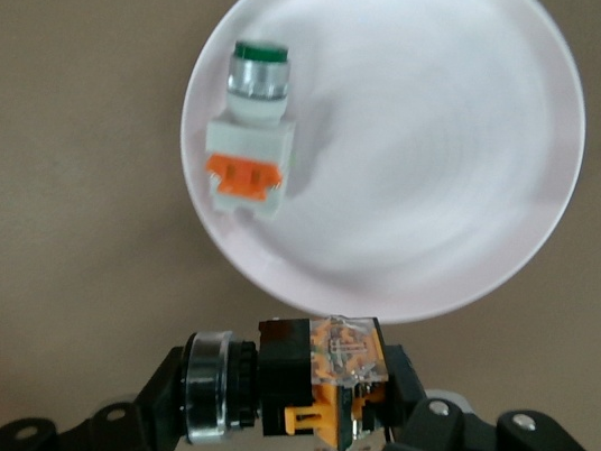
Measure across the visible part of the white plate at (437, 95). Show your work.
Physical size ≈ 18.1 cm
Opposite edges: (182, 130), (583, 130)
Apparent size = 583 − 182 = 401 px
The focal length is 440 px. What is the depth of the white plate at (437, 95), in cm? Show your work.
Distance = focal length × physical size ÷ apparent size = 440 × 18.1 ÷ 401 = 19.9 cm
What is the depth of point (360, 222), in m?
0.24
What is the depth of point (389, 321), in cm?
24.1
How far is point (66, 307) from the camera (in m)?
0.29
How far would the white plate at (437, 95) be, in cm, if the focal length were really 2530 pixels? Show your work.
Distance = focal length × physical size ÷ apparent size = 2530 × 18.1 ÷ 401 = 114.2 cm
